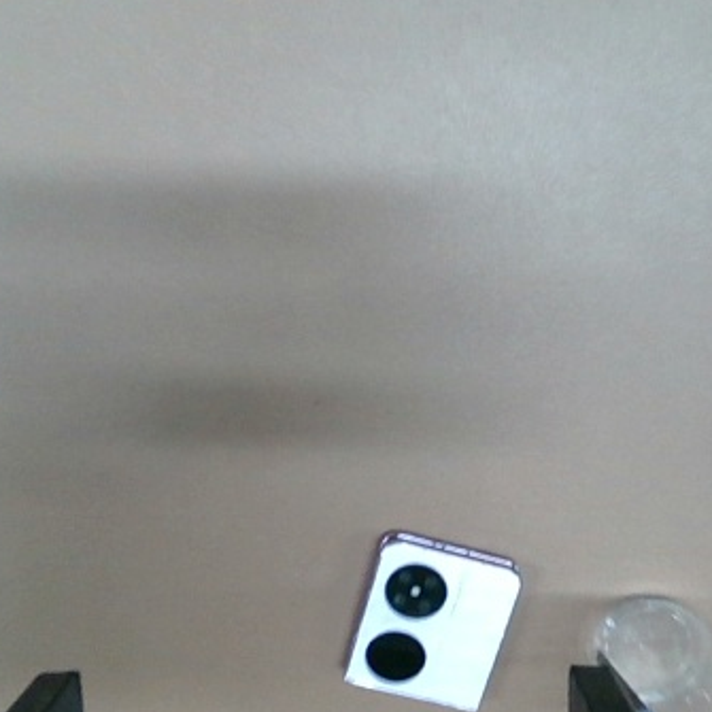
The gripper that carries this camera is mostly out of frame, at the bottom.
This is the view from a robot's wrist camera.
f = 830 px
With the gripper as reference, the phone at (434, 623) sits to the right.
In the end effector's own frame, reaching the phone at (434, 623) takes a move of 4.1 cm to the right, 9.7 cm down and 25.7 cm forward.
